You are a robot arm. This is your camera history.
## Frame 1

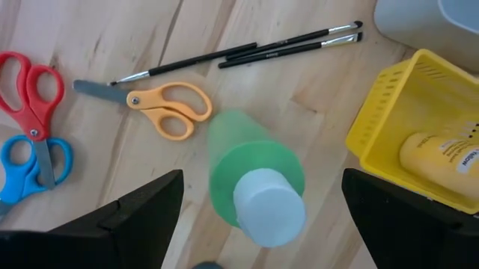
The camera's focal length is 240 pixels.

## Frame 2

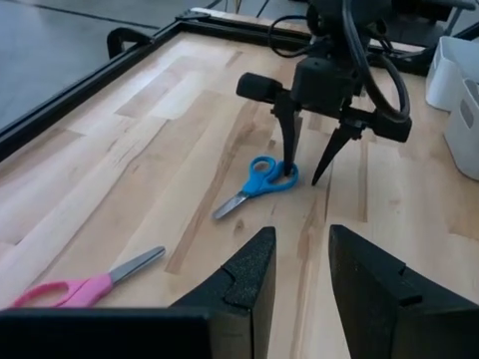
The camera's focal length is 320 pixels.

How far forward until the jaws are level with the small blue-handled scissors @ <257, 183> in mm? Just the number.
243
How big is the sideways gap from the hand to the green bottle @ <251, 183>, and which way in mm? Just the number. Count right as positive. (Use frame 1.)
-6
